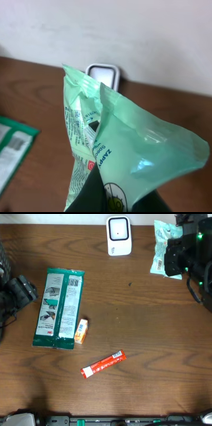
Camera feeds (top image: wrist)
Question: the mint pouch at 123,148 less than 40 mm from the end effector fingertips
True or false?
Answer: True.

